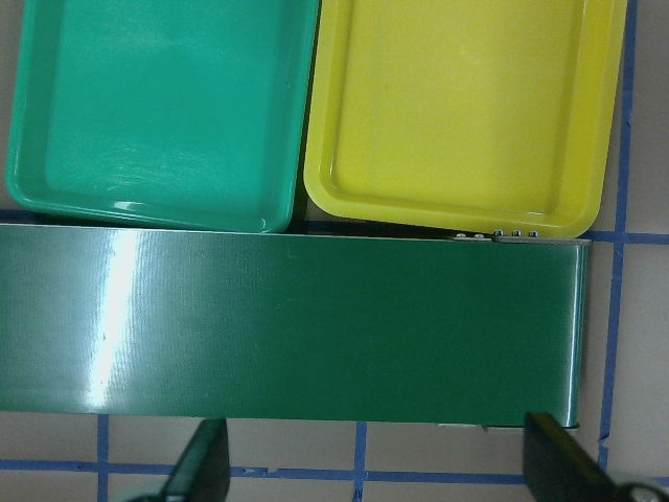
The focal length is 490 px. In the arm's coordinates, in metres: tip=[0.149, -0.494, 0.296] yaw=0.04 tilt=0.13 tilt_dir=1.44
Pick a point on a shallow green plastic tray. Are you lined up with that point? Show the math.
Shallow green plastic tray: pixel (159, 109)
Where the gripper would land: (347, 327)
Error right in the picture ≈ -0.164 m
Error up in the picture ≈ 0.195 m
Picture right, in the arm's axes = (cos(yaw), sin(yaw)) = (cos(0.04), sin(0.04)) = (0.999, 0.040)
Picture up, in the arm's axes = (-sin(yaw), cos(yaw)) = (-0.040, 0.999)
Move = error right × picture right + error up × picture up = -0.164 × (0.999, 0.040) + 0.195 × (-0.040, 0.999) = (-0.172, 0.188) m
Goal = tip + move = (0.149, -0.494) + (-0.172, 0.188) = (-0.023, -0.306) m
Length of the move = √((-0.172)² + 0.188²) = 0.255 m
Lined up (within 0.02 m)? 0.255 ≥ 0.02, so no
